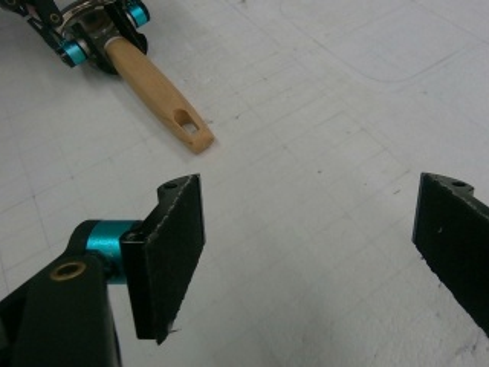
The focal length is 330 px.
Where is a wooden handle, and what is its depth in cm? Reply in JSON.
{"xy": [150, 83], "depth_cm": 21.9}
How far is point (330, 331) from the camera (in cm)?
14.8
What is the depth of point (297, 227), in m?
0.177
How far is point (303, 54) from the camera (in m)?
0.253
